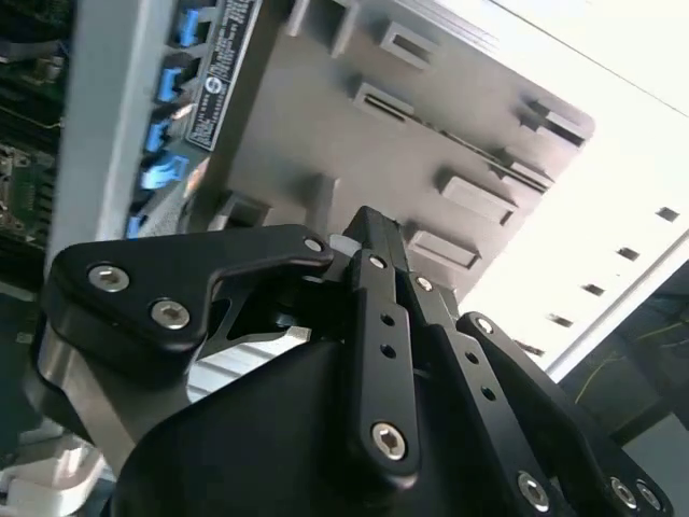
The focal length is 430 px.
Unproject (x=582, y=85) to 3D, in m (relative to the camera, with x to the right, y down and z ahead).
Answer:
(0.158, -0.112, 0.278)

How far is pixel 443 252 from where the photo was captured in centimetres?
32.8

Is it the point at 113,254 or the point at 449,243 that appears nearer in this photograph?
the point at 113,254

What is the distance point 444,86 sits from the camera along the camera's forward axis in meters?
0.275

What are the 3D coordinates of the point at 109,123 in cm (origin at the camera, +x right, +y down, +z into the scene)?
(-7.1, -4.0, 12.9)

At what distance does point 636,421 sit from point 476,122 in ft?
6.138

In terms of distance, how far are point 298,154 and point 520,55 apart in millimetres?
158

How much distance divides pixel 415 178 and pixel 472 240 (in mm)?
70

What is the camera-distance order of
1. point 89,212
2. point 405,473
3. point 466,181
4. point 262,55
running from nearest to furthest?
point 405,473 < point 89,212 < point 262,55 < point 466,181

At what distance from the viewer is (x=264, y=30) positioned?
0.253 metres

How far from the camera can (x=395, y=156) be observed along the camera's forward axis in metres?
0.300

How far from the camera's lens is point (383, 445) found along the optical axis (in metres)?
0.064

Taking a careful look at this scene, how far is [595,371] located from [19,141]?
67.51 inches

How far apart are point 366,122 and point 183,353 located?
24.5 centimetres

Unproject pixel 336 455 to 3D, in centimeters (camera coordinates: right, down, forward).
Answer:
(-0.1, 3.1, 6.5)

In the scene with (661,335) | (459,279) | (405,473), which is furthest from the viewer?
(661,335)

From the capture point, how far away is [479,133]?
0.289m

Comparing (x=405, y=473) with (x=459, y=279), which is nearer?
(x=405, y=473)

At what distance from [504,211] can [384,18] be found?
153mm

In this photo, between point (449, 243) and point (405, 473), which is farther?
point (449, 243)

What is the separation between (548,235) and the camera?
33.5cm

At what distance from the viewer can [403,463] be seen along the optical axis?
6.2 centimetres

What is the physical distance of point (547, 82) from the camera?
0.909 ft
